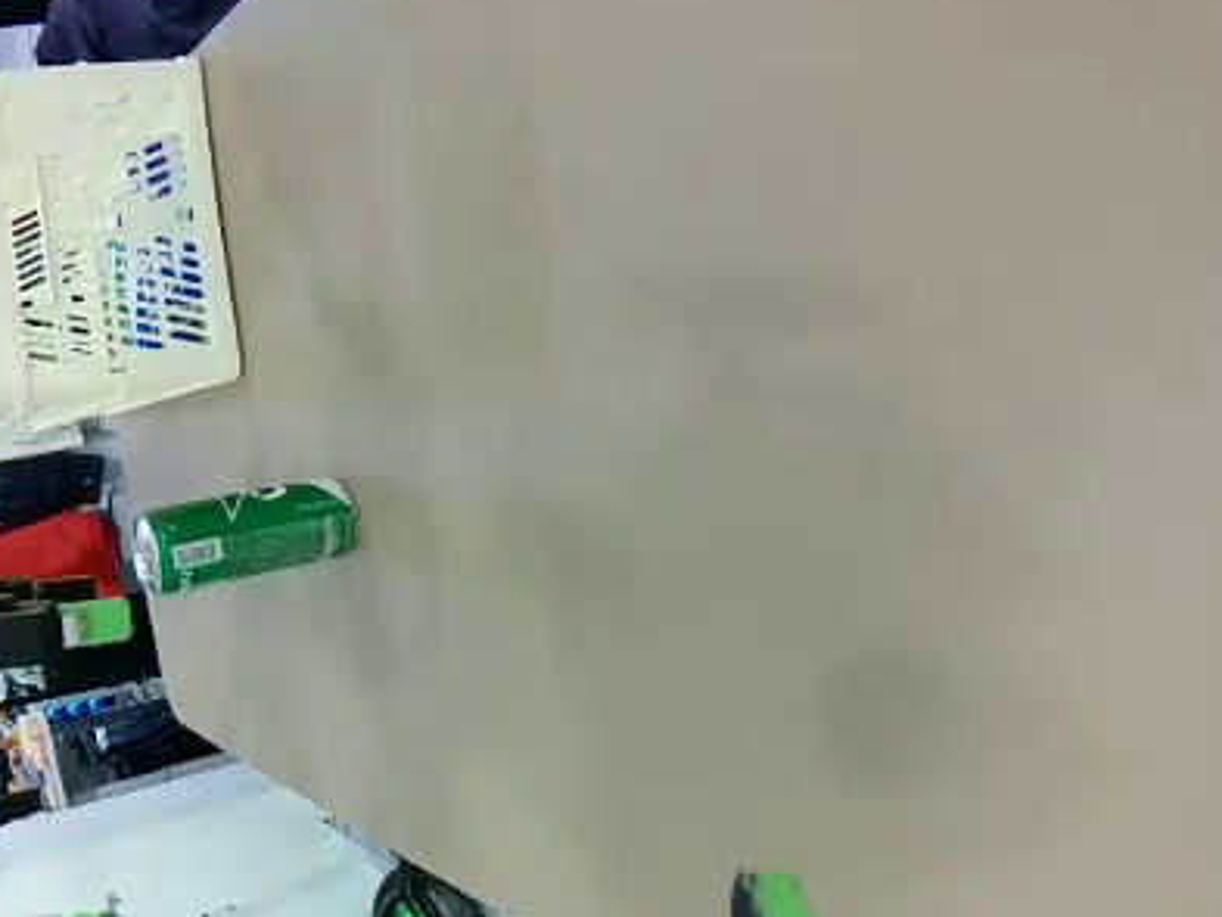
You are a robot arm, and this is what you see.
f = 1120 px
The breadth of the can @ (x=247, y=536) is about 5.2 cm.
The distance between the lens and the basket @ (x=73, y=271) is 73.2 cm.
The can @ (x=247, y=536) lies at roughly 64.6 cm from the camera.
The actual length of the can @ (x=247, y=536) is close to 13.7 cm.
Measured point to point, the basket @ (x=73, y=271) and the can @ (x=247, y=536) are 25.4 cm apart.
